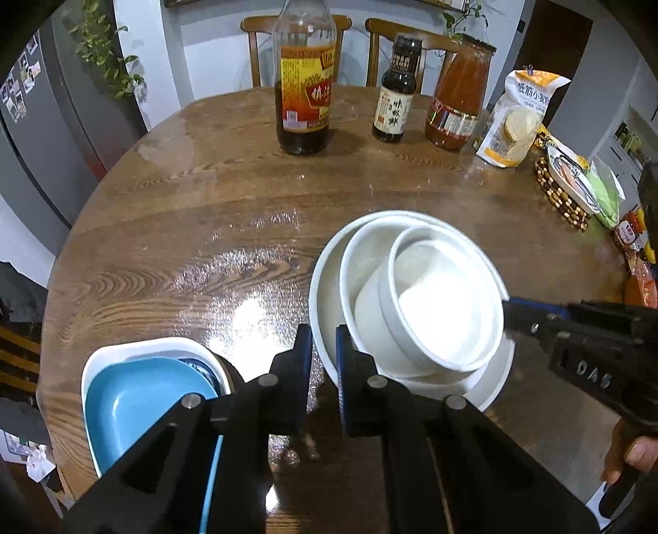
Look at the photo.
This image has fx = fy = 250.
what is distance of the white plate @ <319, 296> to the camera
=> 13.9 cm.
How much distance lies between the white plate @ <319, 296> and the spot at <325, 70>, point to point?
=> Around 21.6 cm, point to point.
Looking at this photo, is the spot at <360, 115> or the spot at <325, 70> farther from where the picture was taken?
=> Looks like the spot at <360, 115>.
